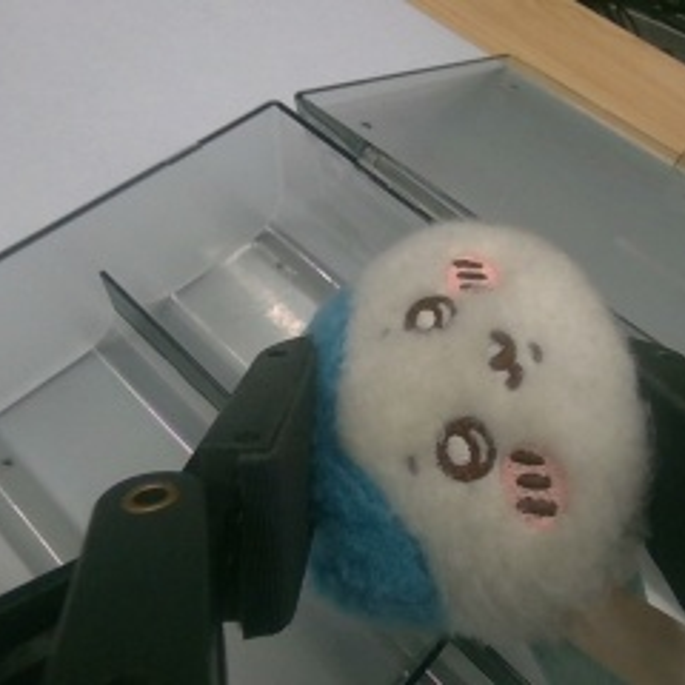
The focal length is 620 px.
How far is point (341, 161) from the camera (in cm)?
16.1
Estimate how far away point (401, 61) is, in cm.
25.9
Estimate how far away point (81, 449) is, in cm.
15.7
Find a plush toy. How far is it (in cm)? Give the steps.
Pixel: (478, 440)
Edge pixels: (318, 432), (643, 432)
Size in the image = 643 − 318 = 325 px
Actual size ≈ 4.2 cm
Distance = focal length × actual size ÷ size in the image = 620 × 4.2 ÷ 325 = 8.0 cm
